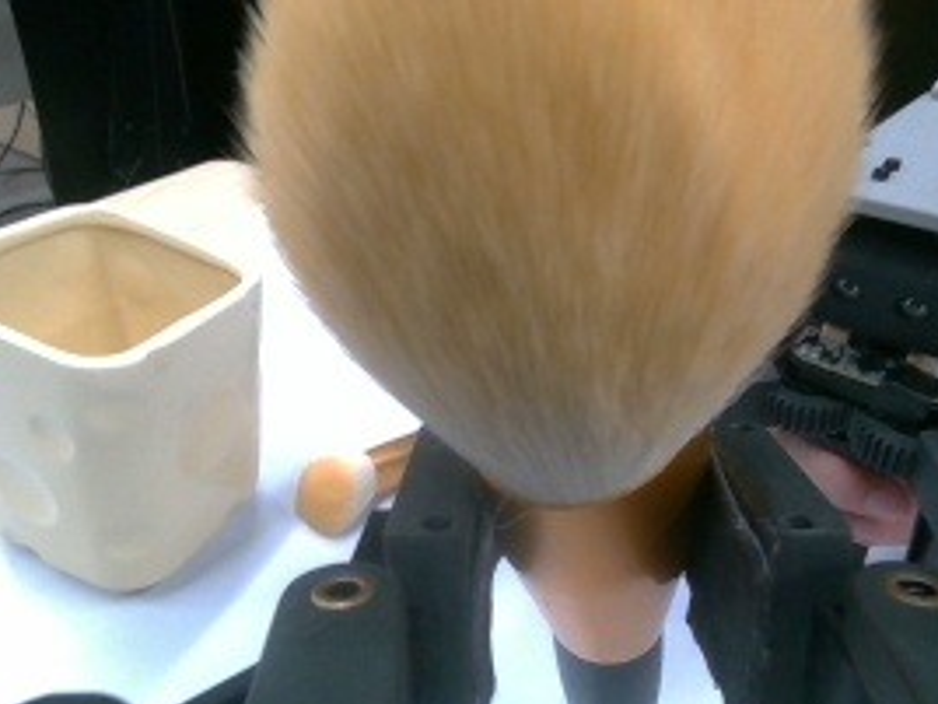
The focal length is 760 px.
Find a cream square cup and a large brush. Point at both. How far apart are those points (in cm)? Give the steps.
Cream square cup: pixel (89, 323), depth ≈ 29.1 cm
Large brush: pixel (558, 166), depth ≈ 5.0 cm
Difference in the image plane ≈ 16.8 cm
Depth difference = 29.1 − 5.0 = 24.1 cm
Straight-line distance = √(difference in the image plane² + depth difference²) = √(16.8² + 24.1²) = 29.4 cm
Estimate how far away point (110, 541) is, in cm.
25.2
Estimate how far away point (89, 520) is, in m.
0.246
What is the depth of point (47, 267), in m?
0.267
